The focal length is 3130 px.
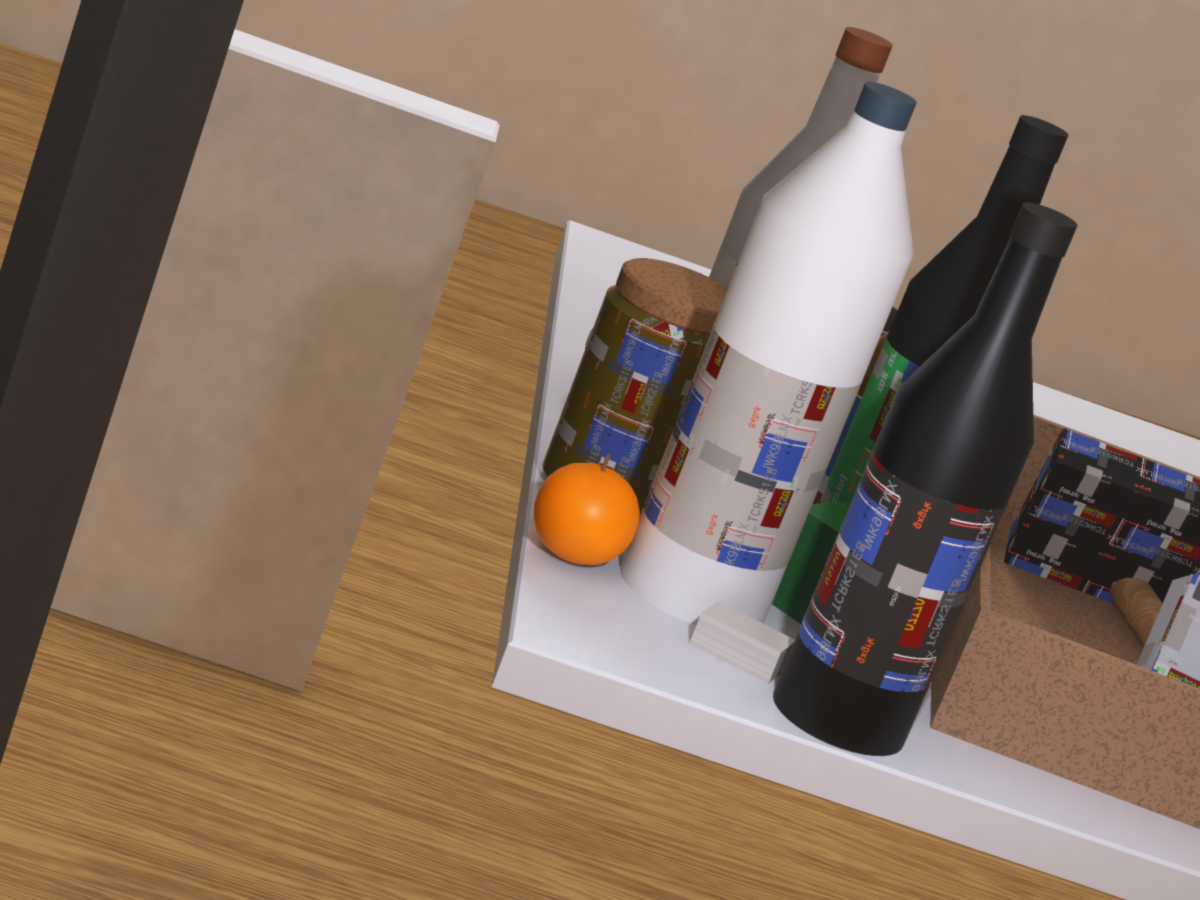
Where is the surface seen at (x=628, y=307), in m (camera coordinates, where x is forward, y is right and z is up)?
(1.818, 0.017, 0.083)

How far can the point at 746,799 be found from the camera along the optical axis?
339.9 centimetres

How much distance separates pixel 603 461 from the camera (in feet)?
6.024

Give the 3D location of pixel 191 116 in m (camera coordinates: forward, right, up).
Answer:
(2.232, -0.291, 0.238)

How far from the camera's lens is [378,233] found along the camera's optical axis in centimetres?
308.5

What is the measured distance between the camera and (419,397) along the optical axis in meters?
4.194

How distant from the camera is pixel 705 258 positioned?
17.036 ft

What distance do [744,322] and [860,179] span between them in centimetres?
10.0

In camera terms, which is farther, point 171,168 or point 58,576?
point 58,576

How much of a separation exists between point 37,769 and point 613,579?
4.242 ft

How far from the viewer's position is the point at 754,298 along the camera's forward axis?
5.572ft

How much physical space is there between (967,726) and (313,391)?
151.3 cm

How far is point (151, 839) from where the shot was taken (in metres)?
2.880

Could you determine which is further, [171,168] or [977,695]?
[171,168]

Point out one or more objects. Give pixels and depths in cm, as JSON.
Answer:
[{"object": "block", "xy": [742, 642], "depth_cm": 170.9}]

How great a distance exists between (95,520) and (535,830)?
1.800ft

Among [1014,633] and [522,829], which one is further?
[522,829]

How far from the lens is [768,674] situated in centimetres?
170.7
